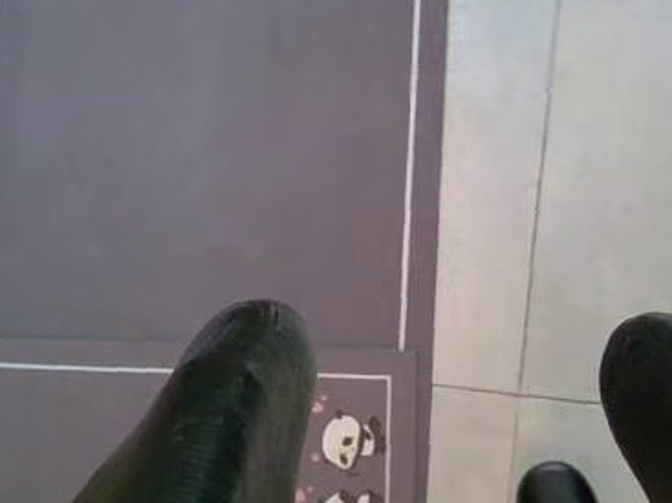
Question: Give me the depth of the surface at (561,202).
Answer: Looks like 64.2 centimeters.

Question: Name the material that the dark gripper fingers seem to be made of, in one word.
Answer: Rubber

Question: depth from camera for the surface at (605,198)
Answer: 63.5 centimeters from the camera.

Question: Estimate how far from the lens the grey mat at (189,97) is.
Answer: About 71.1 centimeters from the camera.

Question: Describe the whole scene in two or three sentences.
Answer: The camera looks down at grey matting with white border lines, lying beside a light tiled floor. Cartoon pandas and small pink marks decorate the matting near the bottom of the view. Dark, rounded gripper fingers reach in from the lower edge, and nothing is held between them.

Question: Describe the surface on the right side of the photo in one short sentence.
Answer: It is a pale tiled floor with thin, darker grout lines.

